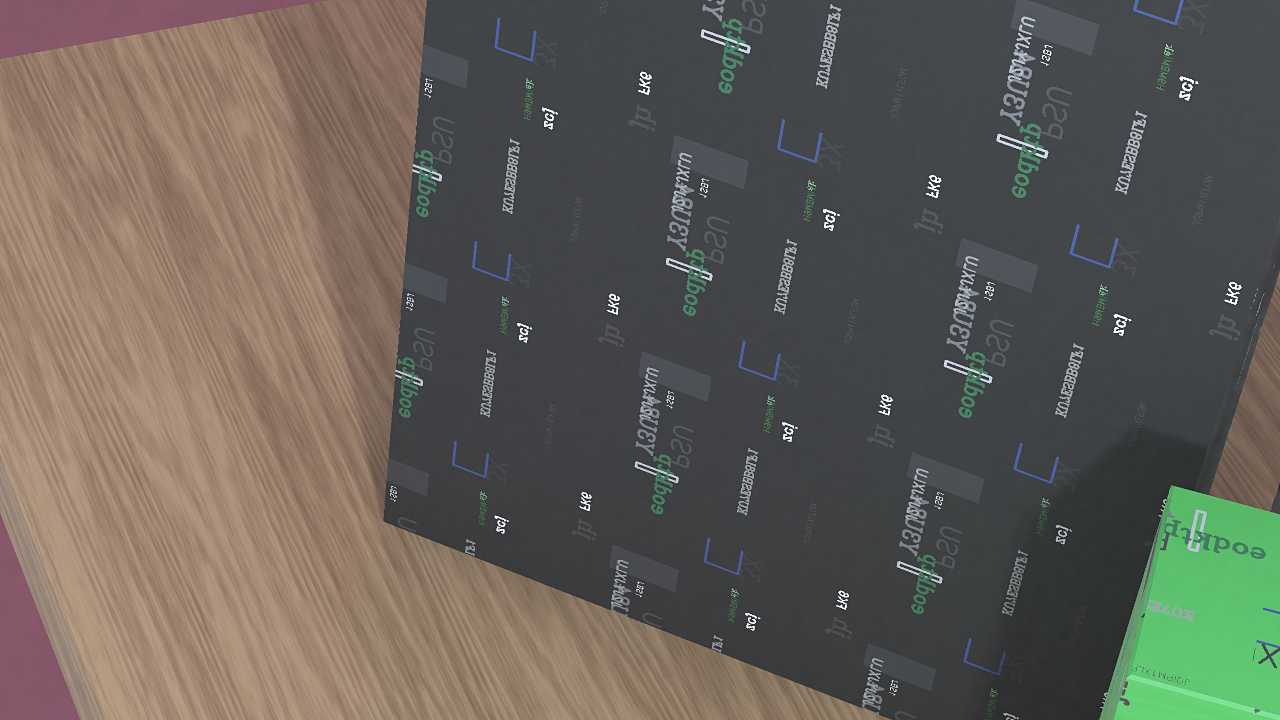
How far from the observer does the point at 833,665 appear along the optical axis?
1013 mm

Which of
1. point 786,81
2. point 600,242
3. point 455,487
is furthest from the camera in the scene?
point 455,487

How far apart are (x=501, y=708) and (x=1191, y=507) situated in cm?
23.2

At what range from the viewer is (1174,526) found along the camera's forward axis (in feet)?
2.798

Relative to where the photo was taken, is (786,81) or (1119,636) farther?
(1119,636)

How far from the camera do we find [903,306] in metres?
0.916

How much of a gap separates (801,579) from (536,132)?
0.500 ft

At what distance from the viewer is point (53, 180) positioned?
1137mm

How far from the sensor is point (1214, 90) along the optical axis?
0.835 meters

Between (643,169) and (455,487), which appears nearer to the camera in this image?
(643,169)

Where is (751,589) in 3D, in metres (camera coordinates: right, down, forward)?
(0.031, 0.063, 1.006)

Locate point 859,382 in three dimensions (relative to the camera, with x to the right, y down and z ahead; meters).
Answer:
(0.056, 0.006, 0.939)

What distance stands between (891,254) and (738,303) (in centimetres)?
5.0

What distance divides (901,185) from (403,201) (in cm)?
29.1

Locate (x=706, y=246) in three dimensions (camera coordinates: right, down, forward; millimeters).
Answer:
(17, -29, 930)

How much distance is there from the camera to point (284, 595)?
1.027m

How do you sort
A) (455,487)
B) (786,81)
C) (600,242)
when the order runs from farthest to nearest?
(455,487)
(600,242)
(786,81)

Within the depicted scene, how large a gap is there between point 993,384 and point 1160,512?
54 mm

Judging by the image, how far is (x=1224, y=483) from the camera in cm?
109.8

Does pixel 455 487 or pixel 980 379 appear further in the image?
pixel 455 487

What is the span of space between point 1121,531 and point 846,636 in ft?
0.327

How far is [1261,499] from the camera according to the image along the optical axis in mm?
1095

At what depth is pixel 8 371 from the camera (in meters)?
1.077
